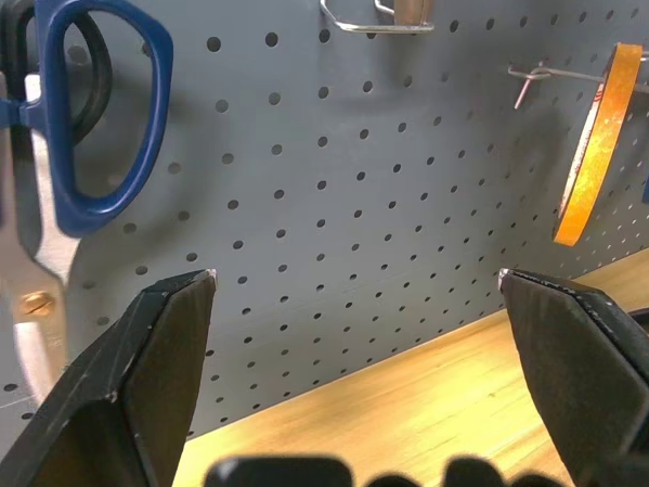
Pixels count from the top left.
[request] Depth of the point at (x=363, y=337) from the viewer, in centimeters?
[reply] It's 33.3 centimeters away.
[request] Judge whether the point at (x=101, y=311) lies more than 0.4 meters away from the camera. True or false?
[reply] False
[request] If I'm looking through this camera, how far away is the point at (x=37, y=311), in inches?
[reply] The point at (x=37, y=311) sits about 6.3 inches away.
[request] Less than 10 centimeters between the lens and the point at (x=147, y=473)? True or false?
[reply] True
